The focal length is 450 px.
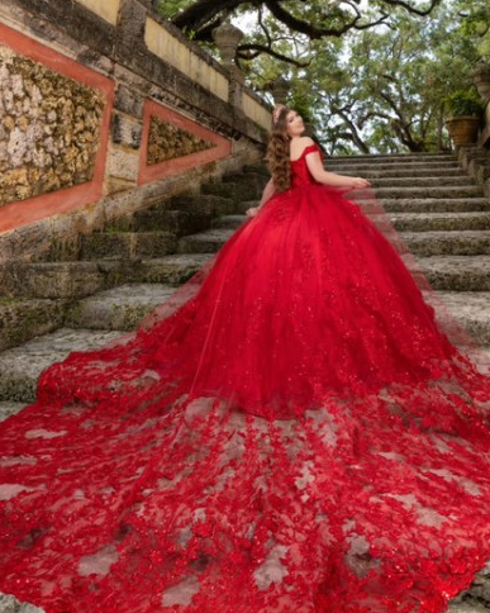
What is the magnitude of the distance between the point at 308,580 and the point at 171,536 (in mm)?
443

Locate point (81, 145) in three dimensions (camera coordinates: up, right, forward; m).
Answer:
(1.46, -1.47, 4.07)

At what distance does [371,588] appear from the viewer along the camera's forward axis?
1324 mm

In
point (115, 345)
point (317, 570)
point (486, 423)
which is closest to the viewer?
point (317, 570)

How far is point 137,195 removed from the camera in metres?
4.95

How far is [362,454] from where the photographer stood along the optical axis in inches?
69.8

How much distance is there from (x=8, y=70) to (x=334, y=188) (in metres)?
2.52

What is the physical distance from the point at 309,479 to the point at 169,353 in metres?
1.21

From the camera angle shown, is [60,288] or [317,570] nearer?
[317,570]

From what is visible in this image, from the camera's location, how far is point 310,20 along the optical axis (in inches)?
464

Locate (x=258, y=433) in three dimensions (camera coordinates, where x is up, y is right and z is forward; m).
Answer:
(-0.51, 0.06, 1.87)

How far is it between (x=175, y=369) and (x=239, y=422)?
61 centimetres

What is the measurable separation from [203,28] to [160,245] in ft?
27.1

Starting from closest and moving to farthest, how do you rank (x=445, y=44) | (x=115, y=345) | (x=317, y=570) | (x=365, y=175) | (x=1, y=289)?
(x=317, y=570) → (x=115, y=345) → (x=1, y=289) → (x=365, y=175) → (x=445, y=44)

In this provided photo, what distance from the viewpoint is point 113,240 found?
4.26 meters

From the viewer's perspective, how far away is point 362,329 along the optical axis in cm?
226

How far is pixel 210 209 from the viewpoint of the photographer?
5811 mm

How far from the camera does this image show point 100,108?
4274mm

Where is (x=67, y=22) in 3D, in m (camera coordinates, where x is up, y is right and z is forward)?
(2.38, -1.48, 3.71)

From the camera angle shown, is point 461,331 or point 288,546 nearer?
point 288,546

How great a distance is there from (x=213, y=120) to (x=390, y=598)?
6.27 meters

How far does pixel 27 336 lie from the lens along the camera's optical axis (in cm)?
329

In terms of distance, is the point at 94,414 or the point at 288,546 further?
the point at 94,414
